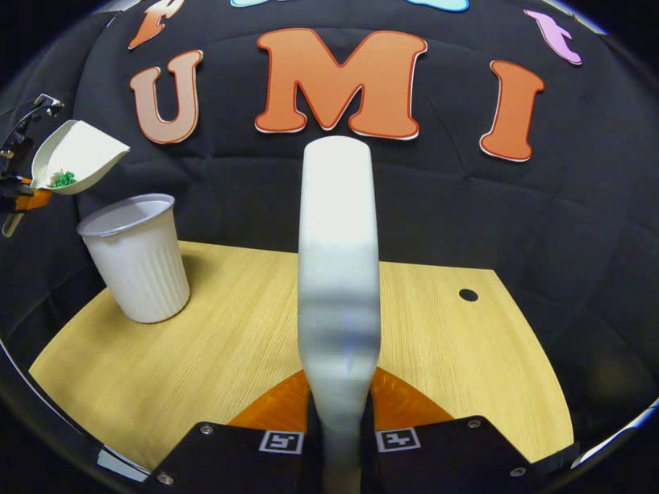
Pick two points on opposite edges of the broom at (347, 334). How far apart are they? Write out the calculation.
True size ≈ 3.4 cm
Endpoints: (298, 334), (381, 334)
Size in the image = 381 - 298 = 83 px
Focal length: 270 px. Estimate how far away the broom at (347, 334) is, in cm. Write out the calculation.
Distance = focal length × true size / size in the image = 270 × 3.4 / 83 = 11.1 cm
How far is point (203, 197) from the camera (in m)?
0.53
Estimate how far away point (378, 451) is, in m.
0.06
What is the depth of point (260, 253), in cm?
59.3
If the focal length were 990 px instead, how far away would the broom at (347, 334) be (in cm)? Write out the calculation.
Distance = focal length × true size / size in the image = 990 × 3.4 / 83 = 40.6 cm
